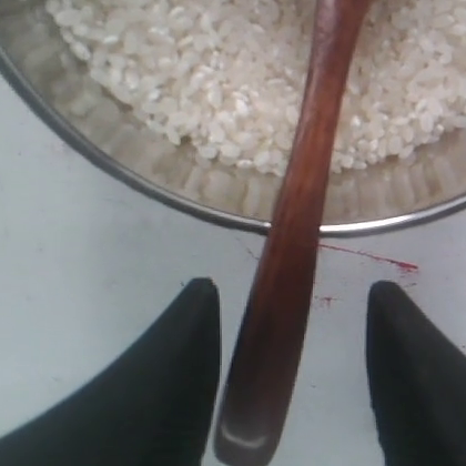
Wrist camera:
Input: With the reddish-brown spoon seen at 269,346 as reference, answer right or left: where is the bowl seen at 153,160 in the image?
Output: left
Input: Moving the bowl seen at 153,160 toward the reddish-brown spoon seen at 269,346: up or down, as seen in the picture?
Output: down
